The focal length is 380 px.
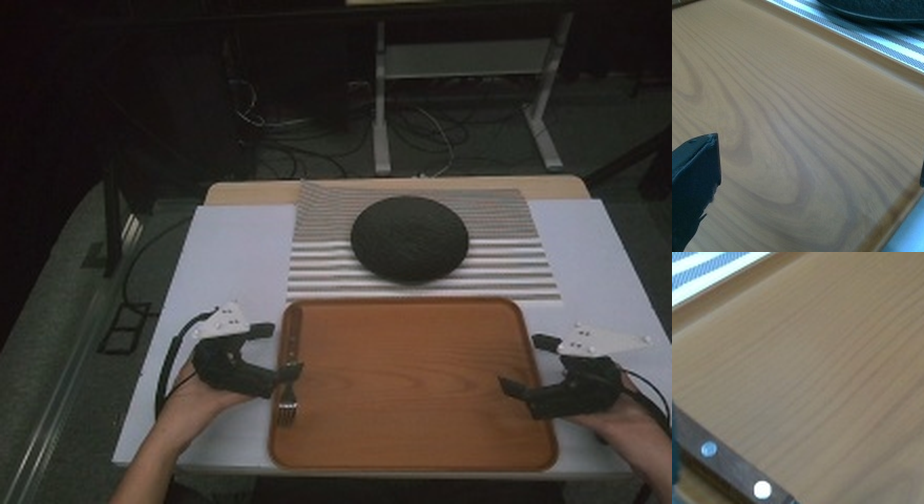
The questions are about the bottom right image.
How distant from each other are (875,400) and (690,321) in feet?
0.354

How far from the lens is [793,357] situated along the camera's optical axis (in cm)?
20.5

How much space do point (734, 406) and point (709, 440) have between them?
0.030m

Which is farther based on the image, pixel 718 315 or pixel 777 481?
pixel 718 315

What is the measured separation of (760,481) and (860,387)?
80 mm

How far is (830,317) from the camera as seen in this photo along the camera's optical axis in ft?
0.759

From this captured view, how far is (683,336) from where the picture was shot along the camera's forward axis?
203 millimetres

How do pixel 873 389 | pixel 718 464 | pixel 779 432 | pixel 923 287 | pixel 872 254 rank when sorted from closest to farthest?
pixel 718 464 < pixel 779 432 < pixel 873 389 < pixel 923 287 < pixel 872 254

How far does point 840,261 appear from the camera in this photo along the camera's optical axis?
27.4 cm

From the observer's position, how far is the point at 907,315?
243 millimetres

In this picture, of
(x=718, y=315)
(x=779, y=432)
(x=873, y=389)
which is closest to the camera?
(x=779, y=432)

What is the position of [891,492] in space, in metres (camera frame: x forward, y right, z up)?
(0.159, 0.040, -0.049)

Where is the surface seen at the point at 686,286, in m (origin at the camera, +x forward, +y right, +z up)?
(0.238, -0.068, 0.056)

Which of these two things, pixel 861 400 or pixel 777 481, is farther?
pixel 861 400

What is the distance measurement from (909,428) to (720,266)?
0.161 metres

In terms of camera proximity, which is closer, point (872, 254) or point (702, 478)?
point (702, 478)

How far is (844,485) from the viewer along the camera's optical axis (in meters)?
0.158

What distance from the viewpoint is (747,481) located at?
0.461ft

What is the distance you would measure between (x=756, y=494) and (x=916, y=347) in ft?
0.446

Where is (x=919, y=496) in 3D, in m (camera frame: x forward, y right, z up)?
(0.160, 0.052, -0.051)

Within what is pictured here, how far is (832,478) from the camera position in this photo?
0.524ft

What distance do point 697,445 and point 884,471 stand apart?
81 millimetres

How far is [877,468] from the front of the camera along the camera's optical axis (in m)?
0.166
